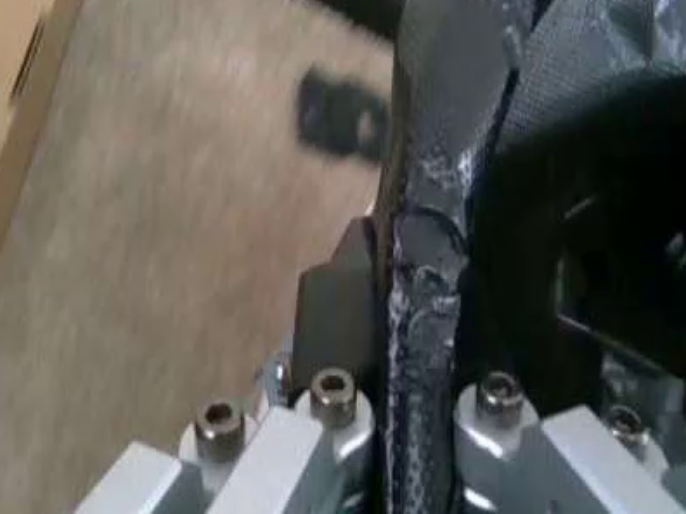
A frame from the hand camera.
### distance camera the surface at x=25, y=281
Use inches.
About 13 inches.

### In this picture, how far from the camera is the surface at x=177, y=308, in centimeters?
About 37 centimeters.

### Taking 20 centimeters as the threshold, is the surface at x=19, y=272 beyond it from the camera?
Yes.

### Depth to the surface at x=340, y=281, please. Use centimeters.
About 11 centimeters.

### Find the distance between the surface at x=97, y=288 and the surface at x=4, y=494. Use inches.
About 4 inches.

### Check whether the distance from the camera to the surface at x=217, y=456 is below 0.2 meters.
Yes.

